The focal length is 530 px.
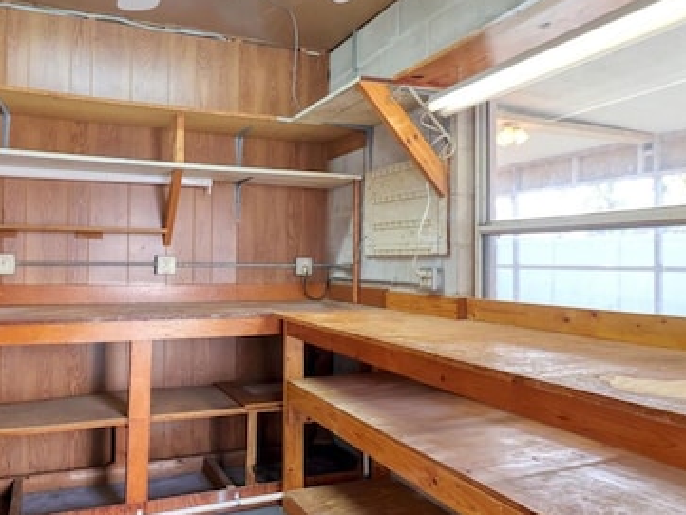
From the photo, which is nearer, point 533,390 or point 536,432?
point 533,390

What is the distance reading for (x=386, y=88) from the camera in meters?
2.20

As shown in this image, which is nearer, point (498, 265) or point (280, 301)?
point (498, 265)

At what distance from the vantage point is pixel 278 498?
7.52ft

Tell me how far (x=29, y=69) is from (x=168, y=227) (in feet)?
3.20

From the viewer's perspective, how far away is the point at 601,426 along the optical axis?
1.02 meters

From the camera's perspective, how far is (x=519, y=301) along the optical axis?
2.06m

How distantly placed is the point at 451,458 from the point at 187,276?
1809 mm

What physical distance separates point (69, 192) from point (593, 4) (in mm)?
2283

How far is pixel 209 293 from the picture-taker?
2.81 meters

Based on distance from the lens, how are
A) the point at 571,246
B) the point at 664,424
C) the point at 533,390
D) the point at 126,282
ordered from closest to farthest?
1. the point at 664,424
2. the point at 533,390
3. the point at 571,246
4. the point at 126,282

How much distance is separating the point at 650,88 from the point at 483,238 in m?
0.73

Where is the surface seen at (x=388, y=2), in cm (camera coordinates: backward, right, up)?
(-250, 19, 117)

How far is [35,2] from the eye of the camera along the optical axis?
7.53 ft

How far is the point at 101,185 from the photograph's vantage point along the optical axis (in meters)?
2.56

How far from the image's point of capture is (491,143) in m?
2.22

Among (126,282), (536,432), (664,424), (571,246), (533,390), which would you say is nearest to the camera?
(664,424)

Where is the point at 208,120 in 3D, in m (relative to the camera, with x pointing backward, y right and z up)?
(-2.60, -0.69, 0.69)

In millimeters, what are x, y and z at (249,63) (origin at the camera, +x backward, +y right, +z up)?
(-2819, -514, 1044)

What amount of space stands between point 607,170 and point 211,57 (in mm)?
1903

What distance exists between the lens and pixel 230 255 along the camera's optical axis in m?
2.89

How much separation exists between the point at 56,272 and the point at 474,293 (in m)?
1.95
